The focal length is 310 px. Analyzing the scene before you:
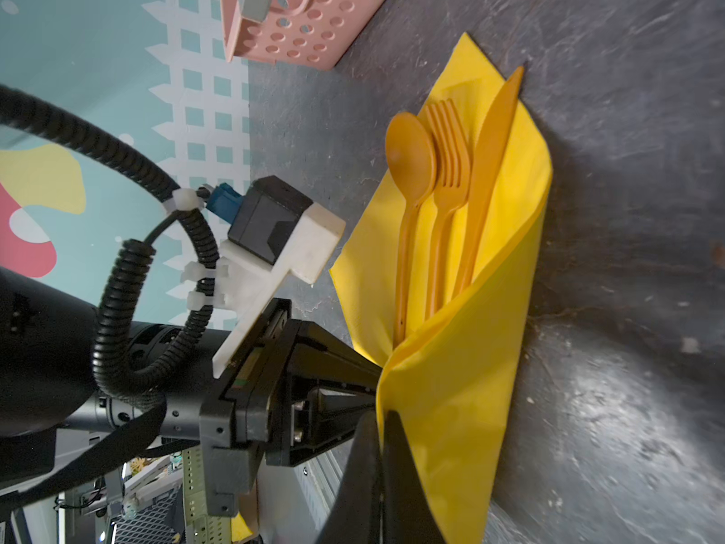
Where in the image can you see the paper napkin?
[463,400]

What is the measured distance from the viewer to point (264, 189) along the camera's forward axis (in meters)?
0.138

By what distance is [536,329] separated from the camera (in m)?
0.121

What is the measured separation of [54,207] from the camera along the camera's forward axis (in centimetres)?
54.8

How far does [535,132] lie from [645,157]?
37mm

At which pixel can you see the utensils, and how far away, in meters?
(445, 198), 0.154 meters

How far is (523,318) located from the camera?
11.5cm

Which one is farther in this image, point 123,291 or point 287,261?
point 287,261

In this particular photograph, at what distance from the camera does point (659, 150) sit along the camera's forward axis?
83 millimetres

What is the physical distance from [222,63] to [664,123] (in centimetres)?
71.7

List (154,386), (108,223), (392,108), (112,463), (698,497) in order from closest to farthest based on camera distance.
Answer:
(698,497) → (112,463) → (154,386) → (392,108) → (108,223)

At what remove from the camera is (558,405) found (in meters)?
0.116

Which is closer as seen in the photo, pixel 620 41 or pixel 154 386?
pixel 620 41

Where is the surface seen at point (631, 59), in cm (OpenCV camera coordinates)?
(8.4, -6.2, 8.7)

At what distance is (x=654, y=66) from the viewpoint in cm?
8.2

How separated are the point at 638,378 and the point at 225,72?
743 millimetres

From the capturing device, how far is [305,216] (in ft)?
0.459

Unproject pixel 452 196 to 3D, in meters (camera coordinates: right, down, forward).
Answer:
(0.046, -0.036, 0.149)

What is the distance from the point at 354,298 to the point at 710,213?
0.693 feet
